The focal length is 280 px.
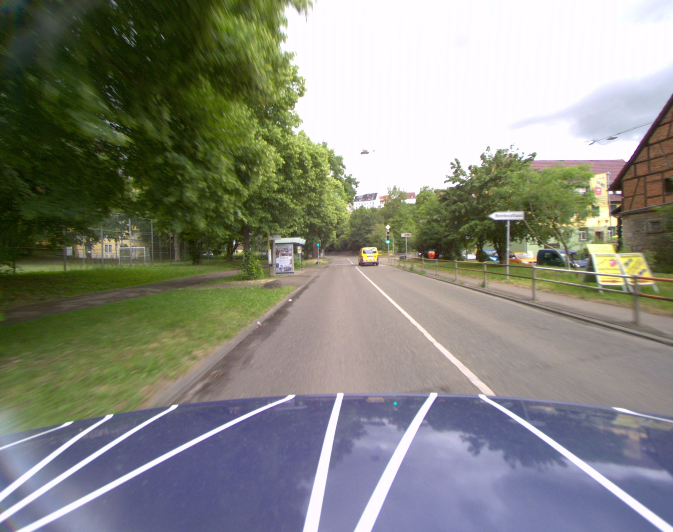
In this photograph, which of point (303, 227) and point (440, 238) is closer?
point (303, 227)

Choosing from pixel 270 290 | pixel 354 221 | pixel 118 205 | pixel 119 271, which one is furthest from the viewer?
pixel 354 221

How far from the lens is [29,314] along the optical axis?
8.31 meters

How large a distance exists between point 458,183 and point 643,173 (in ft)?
41.3

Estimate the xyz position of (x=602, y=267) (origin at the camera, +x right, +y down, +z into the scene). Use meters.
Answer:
(7.20, 0.04, 7.37)

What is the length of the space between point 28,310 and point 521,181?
61.0 feet

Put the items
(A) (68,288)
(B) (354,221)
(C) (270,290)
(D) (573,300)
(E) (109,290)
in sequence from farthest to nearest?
(B) (354,221)
(E) (109,290)
(A) (68,288)
(C) (270,290)
(D) (573,300)

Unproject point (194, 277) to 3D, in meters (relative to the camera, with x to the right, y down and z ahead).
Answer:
(-9.81, 0.78, 19.30)

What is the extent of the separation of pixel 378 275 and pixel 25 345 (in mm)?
14664

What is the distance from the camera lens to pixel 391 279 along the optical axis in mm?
14746

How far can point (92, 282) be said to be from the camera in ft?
43.7

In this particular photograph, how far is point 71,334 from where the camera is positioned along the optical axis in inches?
219

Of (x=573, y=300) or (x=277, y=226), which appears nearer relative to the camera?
(x=573, y=300)

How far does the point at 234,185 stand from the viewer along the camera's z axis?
5984mm

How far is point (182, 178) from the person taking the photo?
386cm

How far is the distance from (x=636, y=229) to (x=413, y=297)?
21.1 metres

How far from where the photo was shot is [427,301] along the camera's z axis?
27.7 ft

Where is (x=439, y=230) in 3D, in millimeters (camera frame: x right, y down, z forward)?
(10389, -3533, 27484)

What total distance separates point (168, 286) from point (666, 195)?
30.3 m

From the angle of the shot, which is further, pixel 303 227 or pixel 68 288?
pixel 303 227

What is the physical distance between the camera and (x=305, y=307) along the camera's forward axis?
8790mm

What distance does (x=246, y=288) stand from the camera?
13340mm

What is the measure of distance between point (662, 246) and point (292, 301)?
24.0 m
